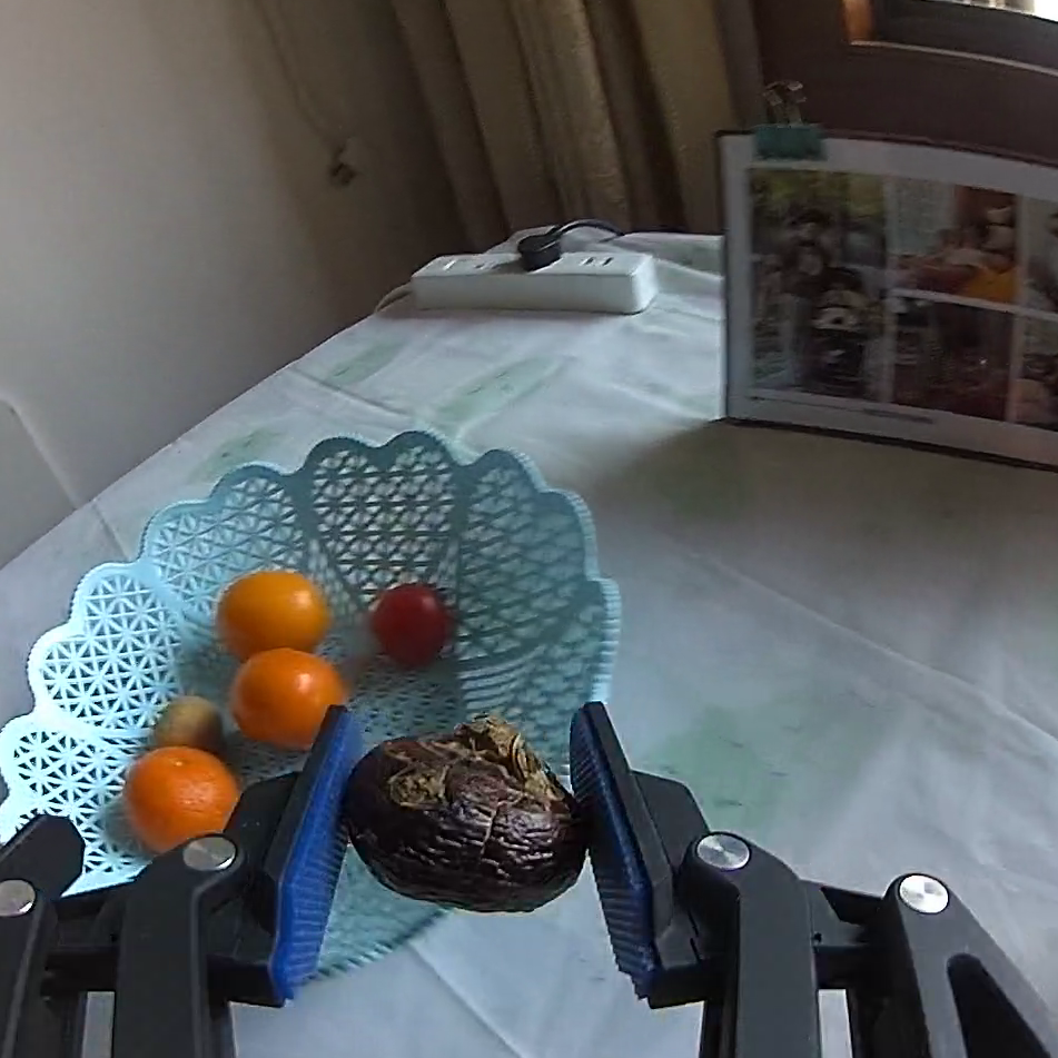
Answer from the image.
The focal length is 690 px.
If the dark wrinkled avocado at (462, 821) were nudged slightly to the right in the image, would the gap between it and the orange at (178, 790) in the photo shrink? no
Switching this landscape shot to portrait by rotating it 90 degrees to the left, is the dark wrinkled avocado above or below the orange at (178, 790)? above
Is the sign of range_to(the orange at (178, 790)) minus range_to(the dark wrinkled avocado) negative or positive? positive
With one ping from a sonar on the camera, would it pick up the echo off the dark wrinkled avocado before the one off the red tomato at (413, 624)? yes
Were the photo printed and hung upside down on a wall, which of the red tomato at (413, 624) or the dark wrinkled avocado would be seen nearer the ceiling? the dark wrinkled avocado
